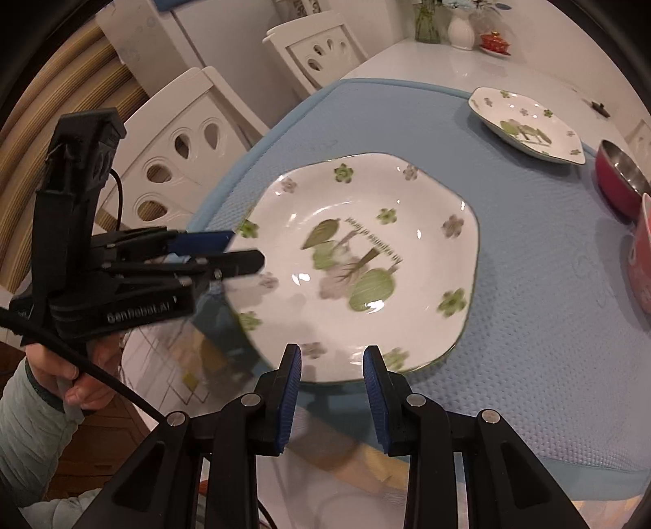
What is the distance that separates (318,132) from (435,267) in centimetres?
24.5

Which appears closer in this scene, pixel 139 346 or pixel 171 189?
pixel 139 346

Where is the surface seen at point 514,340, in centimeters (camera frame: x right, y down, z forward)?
(13.6, 3.8, 14.2)

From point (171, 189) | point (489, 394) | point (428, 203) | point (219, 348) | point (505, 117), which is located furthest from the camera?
point (171, 189)

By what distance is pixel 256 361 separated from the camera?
182mm

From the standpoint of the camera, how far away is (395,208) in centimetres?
18.1

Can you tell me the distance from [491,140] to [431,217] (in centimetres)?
19.0

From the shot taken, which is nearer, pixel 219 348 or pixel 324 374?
pixel 324 374

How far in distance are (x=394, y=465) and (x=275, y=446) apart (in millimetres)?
117

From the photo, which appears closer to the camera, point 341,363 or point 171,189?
point 341,363

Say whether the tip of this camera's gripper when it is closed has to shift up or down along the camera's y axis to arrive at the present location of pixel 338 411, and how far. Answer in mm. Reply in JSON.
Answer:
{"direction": "down", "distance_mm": 47}

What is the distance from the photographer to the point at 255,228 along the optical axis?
18.9cm

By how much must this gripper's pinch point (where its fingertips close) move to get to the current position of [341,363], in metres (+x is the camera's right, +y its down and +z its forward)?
(0.007, 0.010, 0.016)

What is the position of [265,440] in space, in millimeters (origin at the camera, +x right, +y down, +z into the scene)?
(-18, 45, 62)

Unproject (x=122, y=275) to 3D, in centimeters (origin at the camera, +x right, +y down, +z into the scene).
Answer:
(-10.4, -0.6, 9.5)

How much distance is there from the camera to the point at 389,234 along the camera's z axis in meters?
0.18

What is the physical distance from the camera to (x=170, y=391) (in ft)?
0.66

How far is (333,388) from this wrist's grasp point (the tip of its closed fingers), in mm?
45

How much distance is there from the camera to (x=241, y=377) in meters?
0.18

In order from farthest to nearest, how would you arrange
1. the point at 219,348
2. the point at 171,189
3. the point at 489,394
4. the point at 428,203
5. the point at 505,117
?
the point at 171,189
the point at 505,117
the point at 219,348
the point at 428,203
the point at 489,394

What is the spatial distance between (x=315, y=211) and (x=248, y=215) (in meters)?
0.06

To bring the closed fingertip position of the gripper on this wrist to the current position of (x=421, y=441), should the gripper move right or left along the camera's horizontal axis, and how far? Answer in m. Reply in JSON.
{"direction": "right", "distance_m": 0.025}

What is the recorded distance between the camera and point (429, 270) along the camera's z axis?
157mm

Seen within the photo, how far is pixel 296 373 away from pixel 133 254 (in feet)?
0.47

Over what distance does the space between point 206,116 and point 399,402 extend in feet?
1.55

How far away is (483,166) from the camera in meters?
0.20

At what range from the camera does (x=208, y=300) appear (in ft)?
0.71
